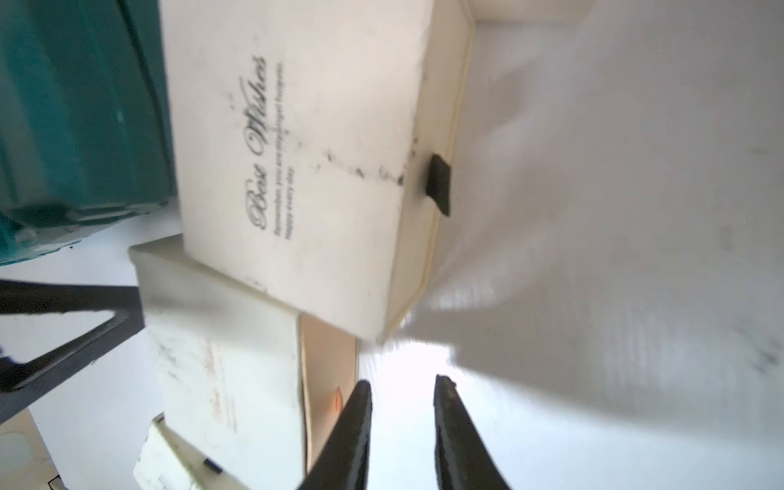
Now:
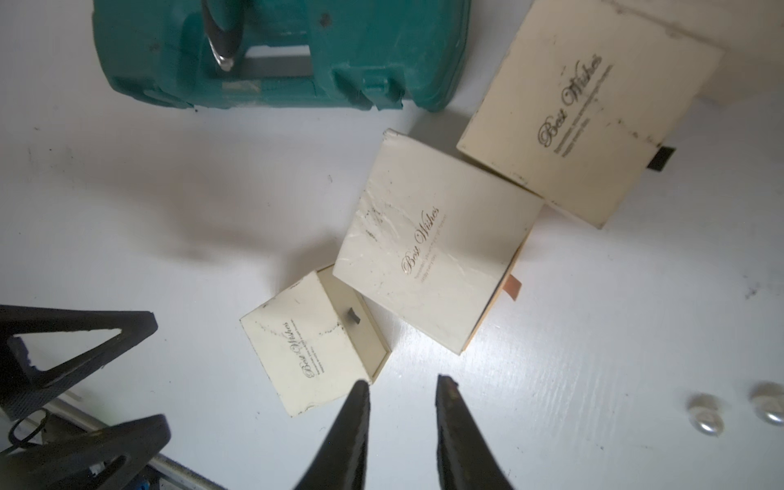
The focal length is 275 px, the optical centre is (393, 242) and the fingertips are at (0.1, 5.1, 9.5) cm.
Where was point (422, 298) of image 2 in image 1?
[245, 454]
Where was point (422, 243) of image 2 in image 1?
[216, 384]
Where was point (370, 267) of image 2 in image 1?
[189, 415]
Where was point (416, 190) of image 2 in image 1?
[182, 316]
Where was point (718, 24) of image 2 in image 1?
out of view
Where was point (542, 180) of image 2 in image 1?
[281, 282]
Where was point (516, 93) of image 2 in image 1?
[198, 157]
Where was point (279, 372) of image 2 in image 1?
out of view
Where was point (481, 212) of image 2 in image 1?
[242, 341]
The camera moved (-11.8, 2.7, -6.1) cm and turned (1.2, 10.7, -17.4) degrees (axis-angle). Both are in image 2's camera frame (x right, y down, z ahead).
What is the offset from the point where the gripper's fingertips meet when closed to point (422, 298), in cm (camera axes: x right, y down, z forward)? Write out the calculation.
Same point in image 1: (245, 454)
Lens distortion: small
Corrected for the turn = (245, 454) rotated by (-1.2, -10.7, 17.4) degrees = (95, 426)
Shift in x = 95 - 422 = -327 px
Pixels from centre = 95 - 393 = -298 px
Depth = (focal length · move right - pixels from centre · move ahead) / shift = (275 · (-11.8) - (-298) · (-6.1)) / (-327) = (-3245 - 1817.8) / (-327) = -5062.8 / (-327) = 15.5 cm
Right of the camera ≈ 1.6 cm
Down from the camera ≈ 2.9 cm
Offset = (right, down, depth) - fingertips = (1.6, 2.9, 15.5) - (0.1, 5.1, 9.5) = (1.5, -2.2, 6.0) cm
If I closed now, would that point be between the fingertips? no
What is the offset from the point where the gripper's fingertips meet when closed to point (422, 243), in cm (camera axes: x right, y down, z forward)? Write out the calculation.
Same point in image 1: (216, 384)
Lens distortion: small
Corrected for the turn = (216, 384) rotated by (-1.2, -10.7, 17.4) degrees = (85, 338)
Shift in x = 85 - 422 = -337 px
Pixels from centre = 85 - 393 = -308 px
Depth = (focal length · move right - pixels from centre · move ahead) / shift = (275 · (-11.8) - (-308) · (-6.1)) / (-337) = (-3245 - 1878.8) / (-337) = -5123.8 / (-337) = 15.2 cm
Right of the camera = (x - centre x) · depth / focal length = (422 - 393) · 15.2 / 275 = 1.6 cm
Down from the camera = (y - centre y) · depth / focal length = (243 - 242) · 15.2 / 275 = 0.1 cm
Offset = (right, down, depth) - fingertips = (1.6, 0.1, 15.2) - (0.1, 5.1, 9.5) = (1.5, -5.0, 5.7) cm
If I closed now, would that point be between the fingertips? no
